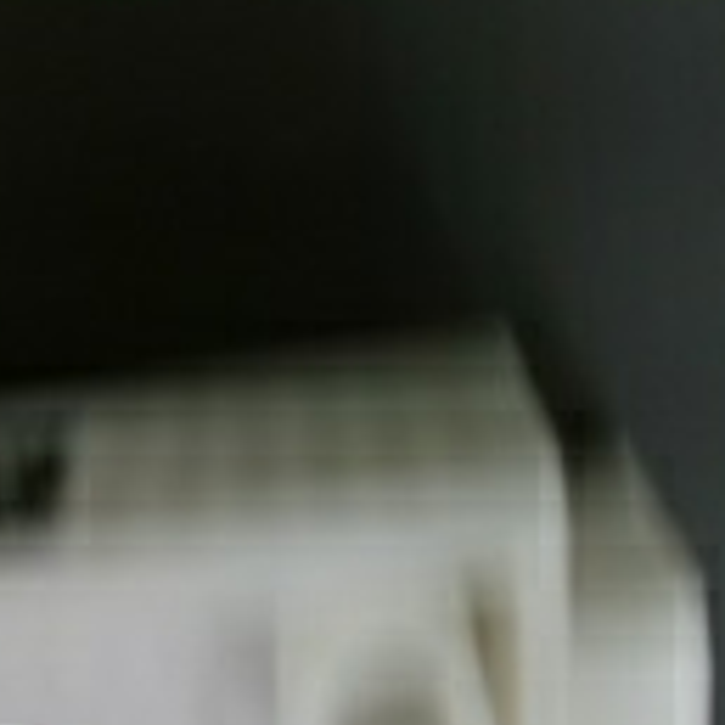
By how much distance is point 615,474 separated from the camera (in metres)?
0.155

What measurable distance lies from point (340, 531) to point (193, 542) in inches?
0.79

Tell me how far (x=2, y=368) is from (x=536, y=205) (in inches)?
3.46

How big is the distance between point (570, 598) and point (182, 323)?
0.066 m

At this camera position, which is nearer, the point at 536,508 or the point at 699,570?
the point at 536,508

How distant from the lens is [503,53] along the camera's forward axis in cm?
14.1

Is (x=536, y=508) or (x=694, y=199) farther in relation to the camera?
(x=694, y=199)

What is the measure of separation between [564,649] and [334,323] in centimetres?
4.7

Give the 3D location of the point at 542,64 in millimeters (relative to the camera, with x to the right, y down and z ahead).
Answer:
(29, -27, 142)

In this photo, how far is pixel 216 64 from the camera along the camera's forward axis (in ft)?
0.454

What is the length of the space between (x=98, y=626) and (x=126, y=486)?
0.090 ft

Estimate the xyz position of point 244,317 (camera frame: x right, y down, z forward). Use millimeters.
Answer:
(-19, -4, 145)

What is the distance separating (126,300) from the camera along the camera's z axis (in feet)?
0.470

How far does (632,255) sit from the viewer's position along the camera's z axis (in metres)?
0.149

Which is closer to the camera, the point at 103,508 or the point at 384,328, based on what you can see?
the point at 103,508

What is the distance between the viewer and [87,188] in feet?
0.459

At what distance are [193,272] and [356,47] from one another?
0.033 meters

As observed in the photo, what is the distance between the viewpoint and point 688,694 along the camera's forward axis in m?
0.132

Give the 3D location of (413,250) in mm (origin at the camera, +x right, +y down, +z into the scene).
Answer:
(8, -10, 146)

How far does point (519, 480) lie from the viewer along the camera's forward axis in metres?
0.126

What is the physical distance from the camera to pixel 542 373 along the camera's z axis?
151 millimetres
